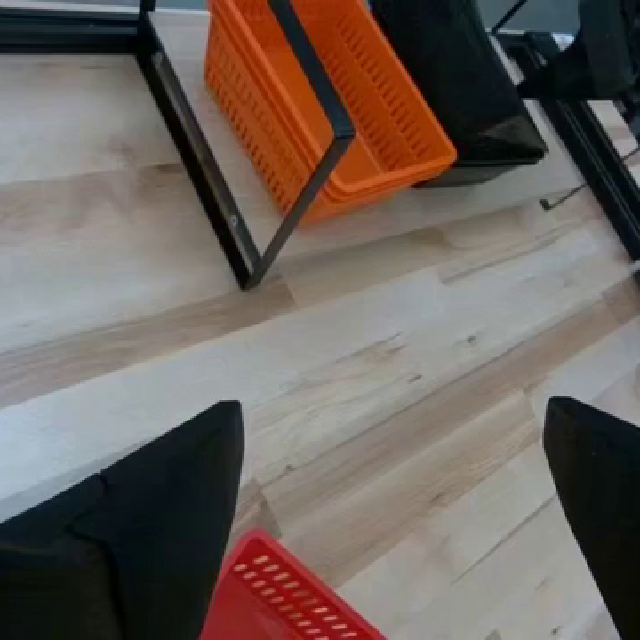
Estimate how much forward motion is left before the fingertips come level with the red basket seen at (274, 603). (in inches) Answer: 6.1in
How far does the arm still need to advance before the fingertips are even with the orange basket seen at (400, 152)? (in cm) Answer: 33.1cm
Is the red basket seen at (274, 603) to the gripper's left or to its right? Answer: left
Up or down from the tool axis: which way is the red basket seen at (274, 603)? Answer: down
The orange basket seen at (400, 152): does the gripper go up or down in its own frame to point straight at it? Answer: up
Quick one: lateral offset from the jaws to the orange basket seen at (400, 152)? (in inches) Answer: right by 1.2in
